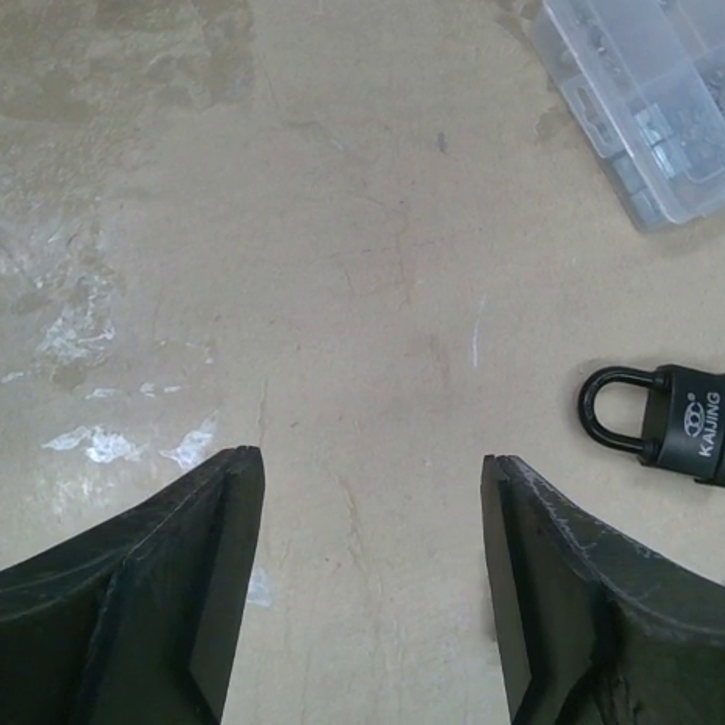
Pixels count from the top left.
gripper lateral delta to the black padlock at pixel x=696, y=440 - 14.9cm right
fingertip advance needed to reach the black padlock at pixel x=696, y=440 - 10.4cm
